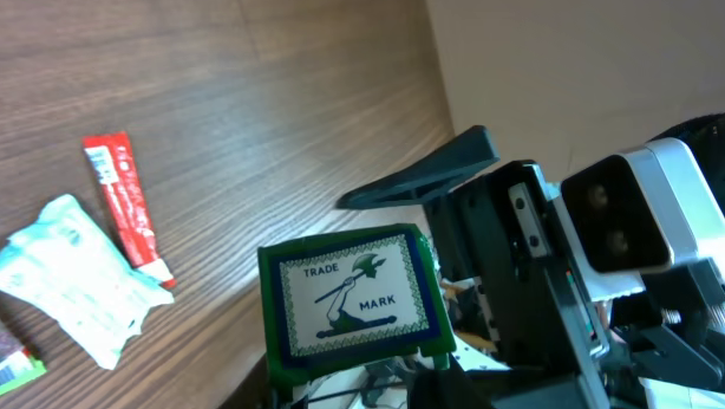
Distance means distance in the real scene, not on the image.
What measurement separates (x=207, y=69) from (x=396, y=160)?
1.227ft

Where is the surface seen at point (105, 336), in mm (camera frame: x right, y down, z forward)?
(-216, 111, 317)

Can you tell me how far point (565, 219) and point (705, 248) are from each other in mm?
51

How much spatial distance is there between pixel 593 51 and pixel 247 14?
1.934 feet

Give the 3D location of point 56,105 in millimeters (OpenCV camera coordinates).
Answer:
(-257, -83, 316)

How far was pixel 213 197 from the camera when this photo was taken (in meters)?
0.426

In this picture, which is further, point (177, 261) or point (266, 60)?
point (266, 60)

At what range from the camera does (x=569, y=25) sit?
0.675 meters

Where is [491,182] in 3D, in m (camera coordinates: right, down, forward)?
(0.065, -0.011, 0.194)

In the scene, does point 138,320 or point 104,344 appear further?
point 138,320

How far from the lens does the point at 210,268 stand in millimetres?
424

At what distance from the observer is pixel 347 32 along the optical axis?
59.7 cm

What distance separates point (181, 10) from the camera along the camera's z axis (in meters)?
0.397

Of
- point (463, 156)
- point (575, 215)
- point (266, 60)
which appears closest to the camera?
point (575, 215)

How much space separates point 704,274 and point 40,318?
1.394ft

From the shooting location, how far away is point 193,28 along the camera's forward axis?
0.406m

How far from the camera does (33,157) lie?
305 mm

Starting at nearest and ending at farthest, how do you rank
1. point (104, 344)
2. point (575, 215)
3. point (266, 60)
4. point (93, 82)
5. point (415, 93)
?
point (575, 215)
point (104, 344)
point (93, 82)
point (266, 60)
point (415, 93)

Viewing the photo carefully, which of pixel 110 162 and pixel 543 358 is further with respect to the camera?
pixel 110 162

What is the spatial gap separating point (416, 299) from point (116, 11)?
16.19 inches

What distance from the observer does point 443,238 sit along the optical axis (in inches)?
8.60

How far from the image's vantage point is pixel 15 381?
0.291 metres

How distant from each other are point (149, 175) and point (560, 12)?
0.705 m
